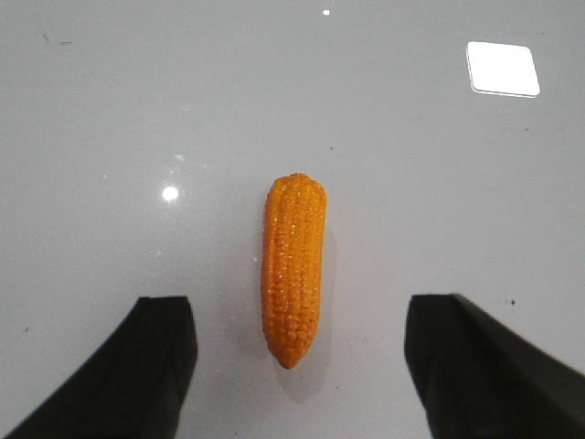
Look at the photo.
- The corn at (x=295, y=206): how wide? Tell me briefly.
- Maybe 40 millimeters.
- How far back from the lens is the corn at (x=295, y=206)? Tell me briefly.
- I'd say 316 millimeters.
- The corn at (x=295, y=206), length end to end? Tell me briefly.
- I make the corn at (x=295, y=206) about 134 millimeters.
